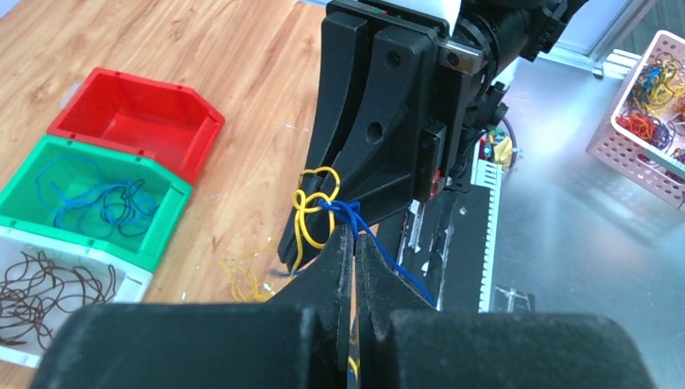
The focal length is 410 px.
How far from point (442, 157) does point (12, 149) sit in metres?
0.641

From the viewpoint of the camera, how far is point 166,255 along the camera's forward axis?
53.5cm

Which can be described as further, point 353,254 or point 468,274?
point 468,274

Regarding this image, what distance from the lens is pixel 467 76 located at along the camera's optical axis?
6.93 inches

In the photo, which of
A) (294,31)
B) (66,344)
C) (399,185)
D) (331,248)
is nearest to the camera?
(66,344)

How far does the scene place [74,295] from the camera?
480 millimetres

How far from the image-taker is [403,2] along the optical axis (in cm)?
17.7

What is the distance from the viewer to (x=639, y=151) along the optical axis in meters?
0.599

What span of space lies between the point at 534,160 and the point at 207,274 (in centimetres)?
52.7

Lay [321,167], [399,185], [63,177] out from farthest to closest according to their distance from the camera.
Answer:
[63,177] → [399,185] → [321,167]

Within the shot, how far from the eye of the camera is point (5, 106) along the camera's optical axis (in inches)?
24.28

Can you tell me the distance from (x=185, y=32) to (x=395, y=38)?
0.668 meters

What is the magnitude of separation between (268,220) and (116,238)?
193mm

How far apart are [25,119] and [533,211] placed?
2.527ft

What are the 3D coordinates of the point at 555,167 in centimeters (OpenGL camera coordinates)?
(34.7, 4.3, -65.1)

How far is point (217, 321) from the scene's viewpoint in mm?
34

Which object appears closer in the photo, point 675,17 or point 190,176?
point 190,176

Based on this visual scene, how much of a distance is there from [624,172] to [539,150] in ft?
0.466

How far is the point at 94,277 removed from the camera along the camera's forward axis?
1.636 ft

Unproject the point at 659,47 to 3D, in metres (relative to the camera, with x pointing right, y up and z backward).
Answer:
(0.586, 0.270, -0.720)

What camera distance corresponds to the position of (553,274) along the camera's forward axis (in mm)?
564

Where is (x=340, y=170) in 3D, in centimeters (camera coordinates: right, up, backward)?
(-0.1, 1.1, -19.2)

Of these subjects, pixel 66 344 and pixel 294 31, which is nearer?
pixel 66 344
